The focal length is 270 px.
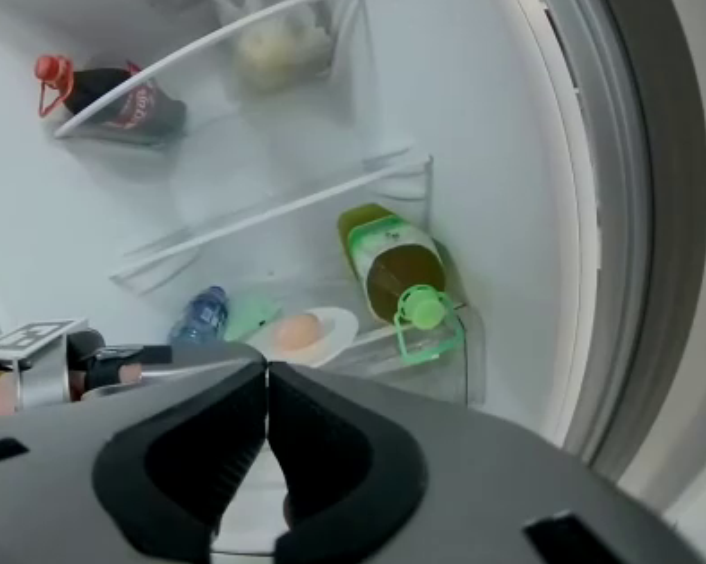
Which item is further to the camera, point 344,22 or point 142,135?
point 142,135

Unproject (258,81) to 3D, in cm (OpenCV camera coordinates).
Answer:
(-14.0, -33.7, 36.0)

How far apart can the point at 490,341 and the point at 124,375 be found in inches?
12.86

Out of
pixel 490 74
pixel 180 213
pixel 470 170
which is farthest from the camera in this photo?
pixel 180 213

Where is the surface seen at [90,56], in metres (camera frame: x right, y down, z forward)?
(-0.422, -0.384, 0.217)

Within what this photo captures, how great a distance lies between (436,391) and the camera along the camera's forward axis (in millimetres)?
339

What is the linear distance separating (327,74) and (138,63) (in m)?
0.397

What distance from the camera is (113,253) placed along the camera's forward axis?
0.268 meters

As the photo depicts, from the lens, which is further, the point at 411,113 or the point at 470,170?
the point at 411,113

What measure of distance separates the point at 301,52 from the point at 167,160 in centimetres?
35.7

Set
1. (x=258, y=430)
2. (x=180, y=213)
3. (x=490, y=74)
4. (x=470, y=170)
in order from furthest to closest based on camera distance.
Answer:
(x=180, y=213), (x=470, y=170), (x=490, y=74), (x=258, y=430)

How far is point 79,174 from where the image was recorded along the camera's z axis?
214 millimetres

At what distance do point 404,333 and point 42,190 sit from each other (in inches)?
16.55

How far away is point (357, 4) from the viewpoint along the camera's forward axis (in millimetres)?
213

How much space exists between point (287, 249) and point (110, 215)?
0.348 meters

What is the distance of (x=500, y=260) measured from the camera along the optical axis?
0.771 feet

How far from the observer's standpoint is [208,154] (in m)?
0.454

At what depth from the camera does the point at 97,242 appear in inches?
9.46

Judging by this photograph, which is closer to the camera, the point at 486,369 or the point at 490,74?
the point at 490,74

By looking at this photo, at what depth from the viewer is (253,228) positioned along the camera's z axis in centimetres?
52.7

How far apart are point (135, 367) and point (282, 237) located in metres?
0.448

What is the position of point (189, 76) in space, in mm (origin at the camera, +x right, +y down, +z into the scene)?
(-308, -417, 379)

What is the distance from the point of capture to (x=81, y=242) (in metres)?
0.214
